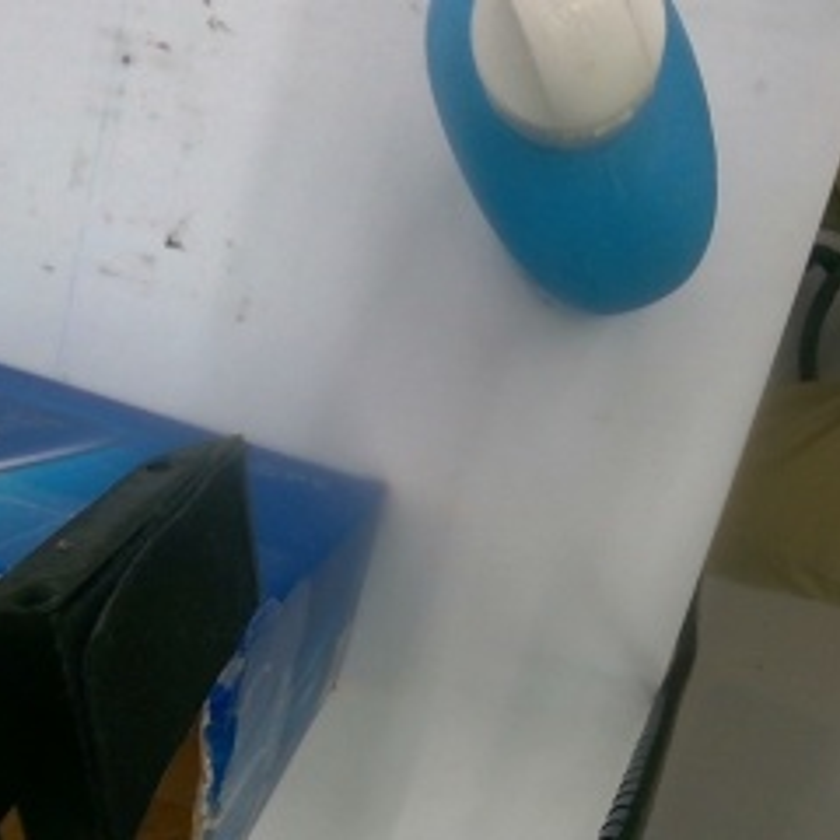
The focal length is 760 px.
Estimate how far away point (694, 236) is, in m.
0.164
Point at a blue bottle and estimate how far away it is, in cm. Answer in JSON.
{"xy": [565, 82], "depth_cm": 12.5}
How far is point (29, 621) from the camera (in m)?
0.061
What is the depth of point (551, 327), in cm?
31.9
